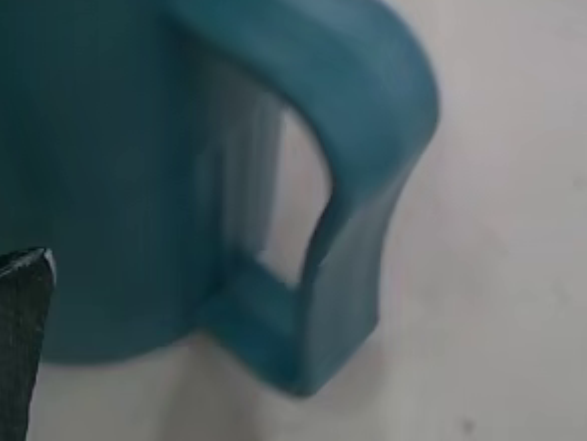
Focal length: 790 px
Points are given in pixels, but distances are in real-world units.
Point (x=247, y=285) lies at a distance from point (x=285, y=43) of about 6 centimetres.
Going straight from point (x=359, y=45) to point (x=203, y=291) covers 6 centimetres.
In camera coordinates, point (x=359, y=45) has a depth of 9 centimetres.
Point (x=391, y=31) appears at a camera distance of 9 centimetres.
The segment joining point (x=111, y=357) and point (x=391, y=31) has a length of 8 centimetres.
